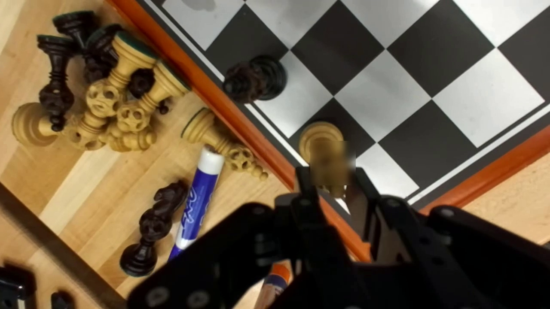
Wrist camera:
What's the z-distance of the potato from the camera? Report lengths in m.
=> no potato in this image
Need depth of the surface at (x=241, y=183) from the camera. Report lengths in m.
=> 0.250 metres
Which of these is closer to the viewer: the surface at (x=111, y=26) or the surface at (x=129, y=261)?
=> the surface at (x=111, y=26)
